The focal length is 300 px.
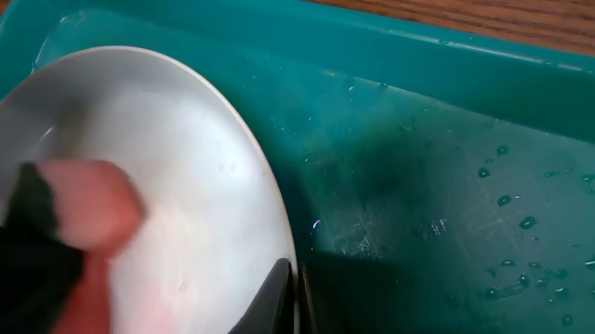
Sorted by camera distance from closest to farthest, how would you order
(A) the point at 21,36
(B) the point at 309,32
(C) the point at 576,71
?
(C) the point at 576,71, (B) the point at 309,32, (A) the point at 21,36

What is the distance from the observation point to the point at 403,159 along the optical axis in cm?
10.1

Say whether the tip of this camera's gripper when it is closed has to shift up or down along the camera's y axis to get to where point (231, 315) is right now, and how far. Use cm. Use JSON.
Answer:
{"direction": "down", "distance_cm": 2.2}

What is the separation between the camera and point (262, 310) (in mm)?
63

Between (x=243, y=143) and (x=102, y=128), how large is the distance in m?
0.08

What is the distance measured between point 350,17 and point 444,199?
0.07m

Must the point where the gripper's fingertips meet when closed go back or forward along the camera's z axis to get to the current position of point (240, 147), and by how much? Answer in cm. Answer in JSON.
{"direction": "forward", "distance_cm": 2.4}

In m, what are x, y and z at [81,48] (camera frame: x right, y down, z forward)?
(-0.113, -0.062, 0.158)

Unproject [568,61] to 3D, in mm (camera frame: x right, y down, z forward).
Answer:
(73, -28, 80)

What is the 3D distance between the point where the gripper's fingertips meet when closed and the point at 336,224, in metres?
0.02

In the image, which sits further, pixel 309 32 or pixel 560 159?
pixel 309 32

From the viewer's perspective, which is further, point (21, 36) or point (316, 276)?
point (21, 36)

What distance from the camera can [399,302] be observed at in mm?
96

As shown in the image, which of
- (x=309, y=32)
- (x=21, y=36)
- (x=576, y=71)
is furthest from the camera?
(x=21, y=36)

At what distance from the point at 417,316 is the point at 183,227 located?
9.2 centimetres

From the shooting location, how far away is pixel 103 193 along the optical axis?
0.423ft

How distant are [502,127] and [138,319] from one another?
0.507ft

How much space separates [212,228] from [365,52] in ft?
0.29

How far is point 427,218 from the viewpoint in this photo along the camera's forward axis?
0.316 feet

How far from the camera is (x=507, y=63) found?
0.09 meters

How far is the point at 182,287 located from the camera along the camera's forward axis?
0.397 ft

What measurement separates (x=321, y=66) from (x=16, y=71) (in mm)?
174

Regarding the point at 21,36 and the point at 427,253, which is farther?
the point at 21,36

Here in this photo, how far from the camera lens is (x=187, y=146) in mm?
127

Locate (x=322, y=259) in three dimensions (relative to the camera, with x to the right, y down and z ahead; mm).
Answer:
(10, 33, 105)

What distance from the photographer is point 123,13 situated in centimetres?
15.3

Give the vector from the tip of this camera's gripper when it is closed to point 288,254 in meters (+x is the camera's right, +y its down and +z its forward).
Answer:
(-0.002, -0.004, 0.008)
